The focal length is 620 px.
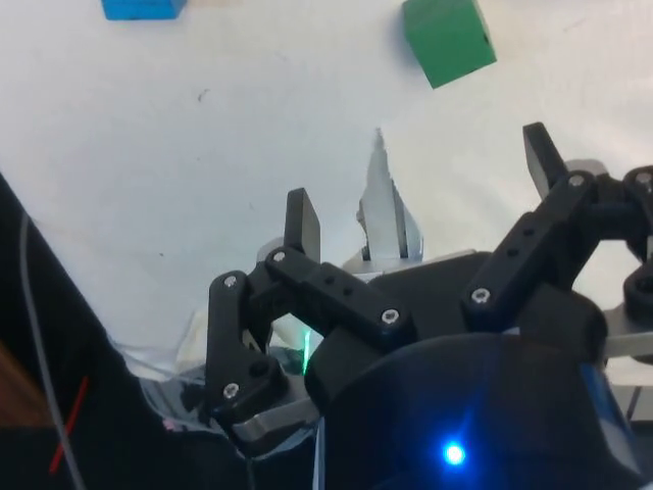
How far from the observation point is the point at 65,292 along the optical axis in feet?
4.007

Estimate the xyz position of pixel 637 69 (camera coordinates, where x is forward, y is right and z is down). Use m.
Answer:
(0.489, 0.241, -0.146)

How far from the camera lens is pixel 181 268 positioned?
0.694 metres

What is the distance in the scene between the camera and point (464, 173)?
0.572m

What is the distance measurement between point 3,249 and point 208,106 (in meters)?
0.886

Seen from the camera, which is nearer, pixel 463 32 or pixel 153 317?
pixel 463 32

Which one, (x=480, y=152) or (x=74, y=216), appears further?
(x=74, y=216)

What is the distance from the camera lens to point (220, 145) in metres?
0.569

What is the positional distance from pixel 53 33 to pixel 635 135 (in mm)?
488

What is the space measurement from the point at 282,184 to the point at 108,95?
17.0cm

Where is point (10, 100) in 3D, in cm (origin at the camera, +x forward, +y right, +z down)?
(55.1, -28.0, -13.7)

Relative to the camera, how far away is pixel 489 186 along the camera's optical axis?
58.0cm

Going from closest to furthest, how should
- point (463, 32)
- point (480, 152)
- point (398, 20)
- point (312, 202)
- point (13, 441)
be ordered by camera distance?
point (463, 32)
point (398, 20)
point (480, 152)
point (312, 202)
point (13, 441)

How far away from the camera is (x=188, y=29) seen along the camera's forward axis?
1.610 ft

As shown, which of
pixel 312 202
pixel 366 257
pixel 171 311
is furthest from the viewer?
pixel 171 311

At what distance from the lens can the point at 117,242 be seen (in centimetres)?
67.1

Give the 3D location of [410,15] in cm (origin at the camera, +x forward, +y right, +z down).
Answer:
(44.1, 5.8, -17.0)

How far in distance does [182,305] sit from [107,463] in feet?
1.374

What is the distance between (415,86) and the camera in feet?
1.682

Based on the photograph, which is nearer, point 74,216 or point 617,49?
point 617,49

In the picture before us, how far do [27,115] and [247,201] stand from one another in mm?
210

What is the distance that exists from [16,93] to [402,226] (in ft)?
1.221

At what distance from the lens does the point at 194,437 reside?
101.1 cm
